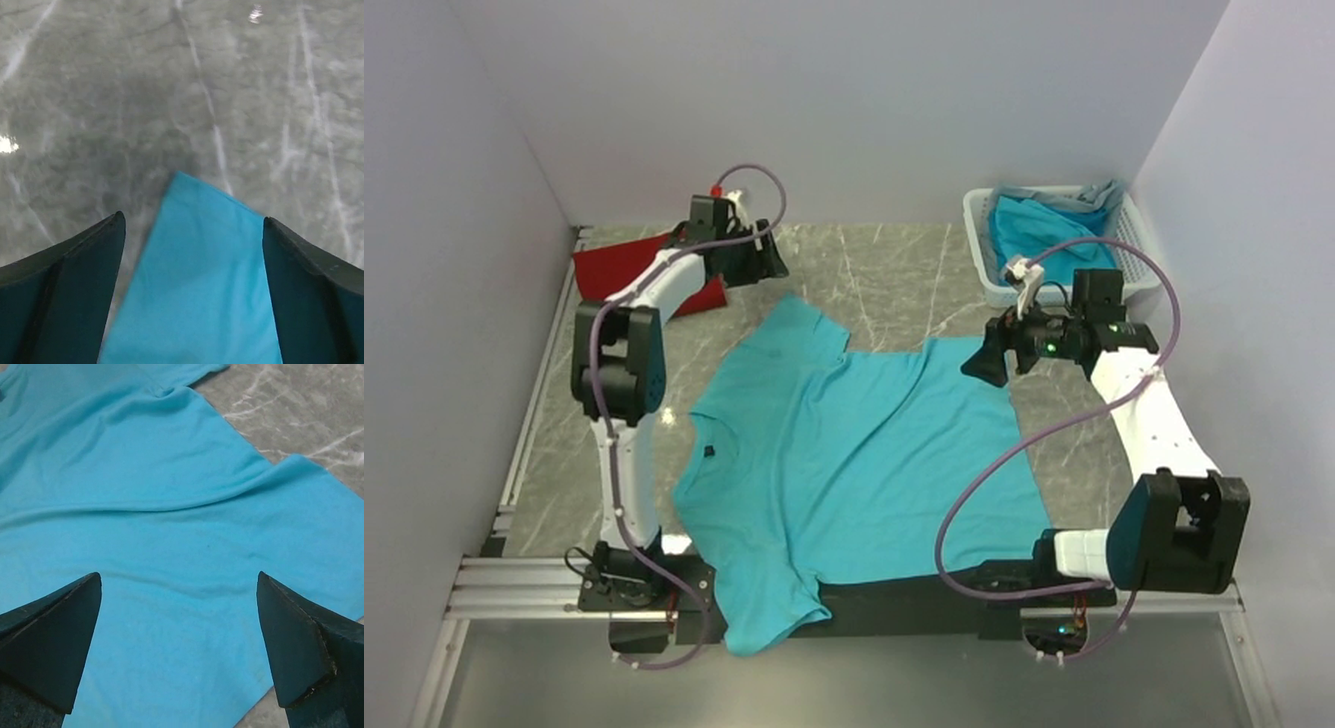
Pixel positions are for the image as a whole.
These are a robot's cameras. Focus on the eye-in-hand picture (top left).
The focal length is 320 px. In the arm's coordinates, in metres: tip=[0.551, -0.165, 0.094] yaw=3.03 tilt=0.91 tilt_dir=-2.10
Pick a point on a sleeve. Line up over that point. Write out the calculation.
Sleeve: at (194, 298)
Going straight down, the gripper lands at: (147, 203)
Error right in the picture ~ 0.036 m
Error up in the picture ~ -0.072 m
Picture right, in the arm's axes = (cos(yaw), sin(yaw)) = (cos(3.03), sin(3.03)) = (-0.994, 0.111)
Picture up, in the arm's axes = (-sin(yaw), cos(yaw)) = (-0.111, -0.994)
Move = error right * picture right + error up * picture up = 0.036 * (-0.994, 0.111) + (-0.072) * (-0.111, -0.994) = (-0.028, 0.076) m
New position = tip + move = (0.551, -0.165) + (-0.028, 0.076) = (0.523, -0.089) m
Distance to move = sqrt((-0.028)**2 + 0.076**2) = 0.081 m
Already lined up (within 0.02 m)? 0.081 >= 0.02, so no
